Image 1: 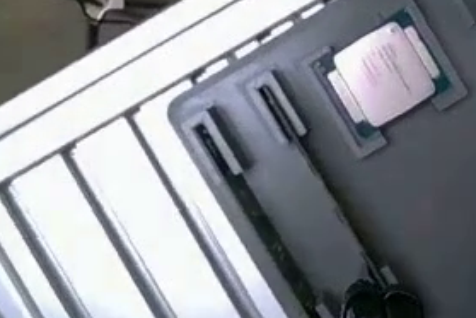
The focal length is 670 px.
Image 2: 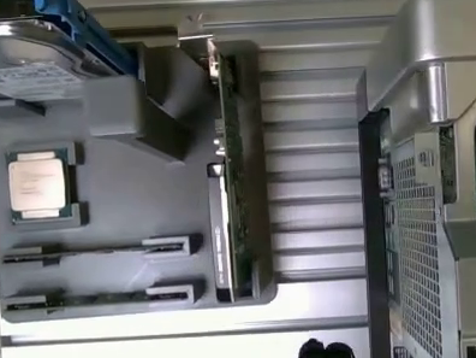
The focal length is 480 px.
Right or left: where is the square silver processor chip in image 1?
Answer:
right
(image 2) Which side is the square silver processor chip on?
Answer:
left
